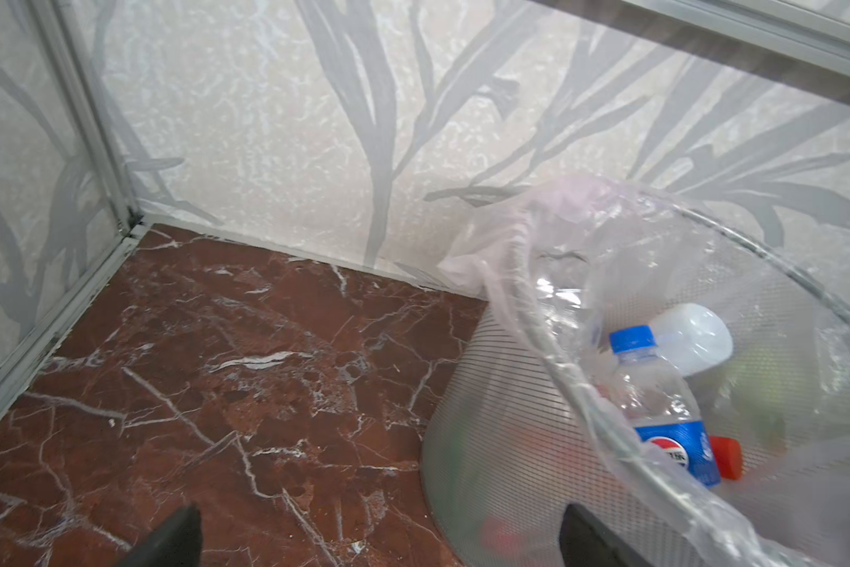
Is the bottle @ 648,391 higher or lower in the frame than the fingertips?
Higher
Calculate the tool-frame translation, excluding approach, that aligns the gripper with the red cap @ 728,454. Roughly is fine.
Right: 0.28 metres and down: 0.13 metres
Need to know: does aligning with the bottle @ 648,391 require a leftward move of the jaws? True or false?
False
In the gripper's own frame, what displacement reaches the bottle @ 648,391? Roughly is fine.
Right: 0.21 metres, down: 0.08 metres and forward: 0.17 metres
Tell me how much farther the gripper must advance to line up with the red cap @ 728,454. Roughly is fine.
0.14 metres
